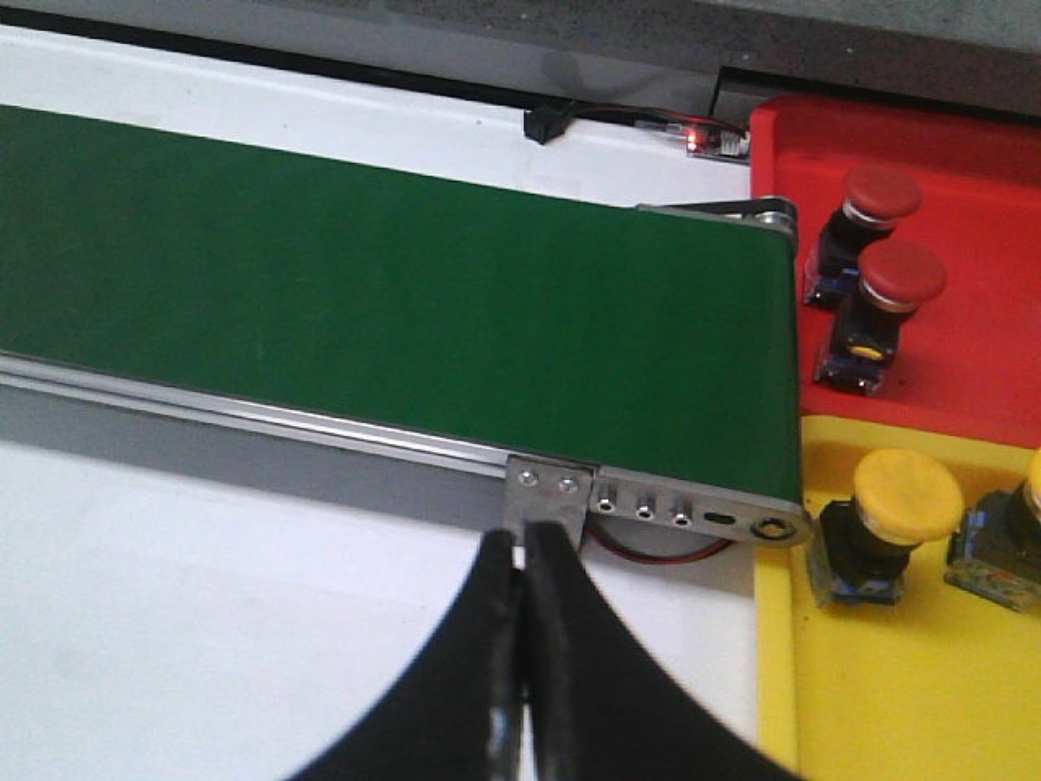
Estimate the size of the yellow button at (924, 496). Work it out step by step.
True size ≈ 3.7 cm
Edges: (856, 496), (962, 496)
Size in pixels = 962 − 856 = 106 px
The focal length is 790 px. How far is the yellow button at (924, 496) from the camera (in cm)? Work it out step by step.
Distance = focal length × true size / size in pixels = 790 × 3.7 / 106 = 27.6 cm
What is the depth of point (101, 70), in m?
0.560
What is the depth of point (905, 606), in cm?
34.0
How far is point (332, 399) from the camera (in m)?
0.313
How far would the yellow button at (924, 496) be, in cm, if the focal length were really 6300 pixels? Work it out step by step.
Distance = focal length × true size / size in pixels = 6300 × 3.7 / 106 = 219.9 cm
